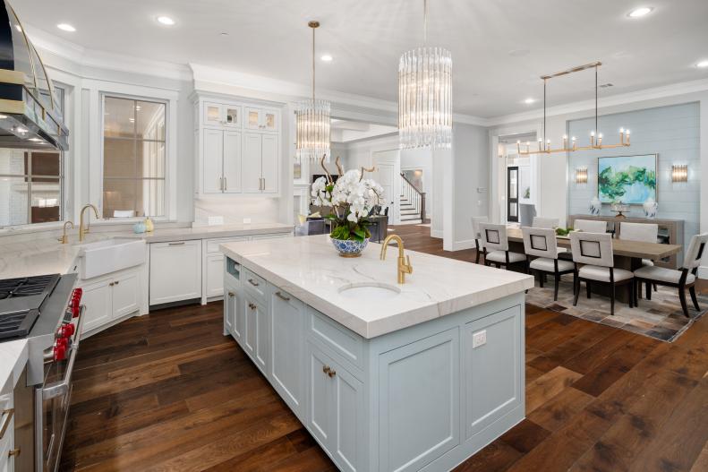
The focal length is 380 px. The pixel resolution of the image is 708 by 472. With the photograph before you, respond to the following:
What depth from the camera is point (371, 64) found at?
4.72 meters

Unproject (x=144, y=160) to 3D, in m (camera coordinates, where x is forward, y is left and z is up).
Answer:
(4.73, 2.62, 0.94)

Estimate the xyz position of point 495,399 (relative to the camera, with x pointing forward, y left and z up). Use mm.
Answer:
(1979, -742, -854)

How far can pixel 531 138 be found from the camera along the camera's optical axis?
9391mm

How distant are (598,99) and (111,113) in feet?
24.3

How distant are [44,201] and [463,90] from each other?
574 centimetres

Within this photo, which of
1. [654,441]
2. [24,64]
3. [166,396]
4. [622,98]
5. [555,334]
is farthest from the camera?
[622,98]

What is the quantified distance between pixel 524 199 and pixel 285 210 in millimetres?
10594

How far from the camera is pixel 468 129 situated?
8.21m

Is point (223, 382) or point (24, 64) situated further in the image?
point (223, 382)

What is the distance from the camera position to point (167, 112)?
4746 millimetres

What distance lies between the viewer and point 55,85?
12.9 feet

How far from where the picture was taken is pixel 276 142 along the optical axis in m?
5.13

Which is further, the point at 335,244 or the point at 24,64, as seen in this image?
the point at 335,244

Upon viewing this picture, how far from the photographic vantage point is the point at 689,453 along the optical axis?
6.38 feet

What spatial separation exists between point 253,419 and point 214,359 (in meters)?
0.98

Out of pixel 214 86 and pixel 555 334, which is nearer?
pixel 555 334

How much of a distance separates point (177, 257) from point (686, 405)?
459cm

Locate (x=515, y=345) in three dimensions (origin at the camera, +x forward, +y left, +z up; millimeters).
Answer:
(2041, -871, -591)

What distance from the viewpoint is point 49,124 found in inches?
77.8

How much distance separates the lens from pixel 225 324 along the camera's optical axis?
3.51m

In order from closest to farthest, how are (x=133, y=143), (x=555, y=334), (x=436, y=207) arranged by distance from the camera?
(x=555, y=334)
(x=133, y=143)
(x=436, y=207)

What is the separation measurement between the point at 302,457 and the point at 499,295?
1288 millimetres
